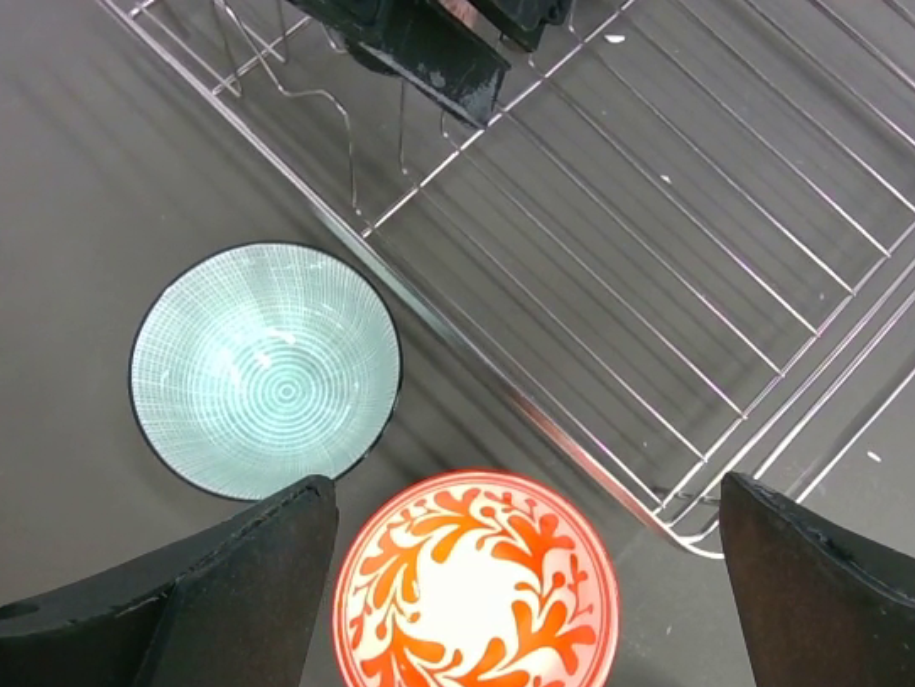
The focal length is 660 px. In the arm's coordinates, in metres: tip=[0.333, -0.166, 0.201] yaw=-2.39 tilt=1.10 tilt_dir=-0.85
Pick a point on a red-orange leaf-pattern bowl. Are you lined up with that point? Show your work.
Red-orange leaf-pattern bowl: at (475, 603)
Spot straight below the gripper: (513, 524)
Gap right in the picture ~ -0.018 m
Gap up in the picture ~ -0.035 m
Picture right, in the arm's axes = (cos(yaw), sin(yaw)) = (cos(-2.39), sin(-2.39)) = (-0.731, -0.683)
Picture up, in the arm's axes = (-sin(yaw), cos(yaw)) = (0.683, -0.731)
Move = gap right * picture right + gap up * picture up = -0.018 * (-0.731, -0.683) + (-0.035) * (0.683, -0.731) = (-0.011, 0.038) m
Goal = tip + move = (0.333, -0.166) + (-0.011, 0.038) = (0.322, -0.128) m
Length of the move = sqrt((-0.011)**2 + 0.038**2) = 0.040 m
Lined up (within 0.02 m)? 0.040 >= 0.02, so no
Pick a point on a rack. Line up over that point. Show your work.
Rack: at (708, 194)
Spot straight below the gripper: (513, 524)
Gap right in the picture ~ 0.109 m
Gap up in the picture ~ 0.181 m
Picture right, in the arm's axes = (cos(yaw), sin(yaw)) = (cos(-2.39), sin(-2.39)) = (-0.731, -0.683)
Picture up, in the arm's axes = (-sin(yaw), cos(yaw)) = (0.683, -0.731)
Move = gap right * picture right + gap up * picture up = 0.109 * (-0.731, -0.683) + 0.181 * (0.683, -0.731) = (0.044, -0.207) m
Goal = tip + move = (0.333, -0.166) + (0.044, -0.207) = (0.377, -0.373) m
Length of the move = sqrt(0.044**2 + (-0.207)**2) = 0.212 m
Lined up before moving (within 0.02 m)? 0.212 >= 0.02, so no
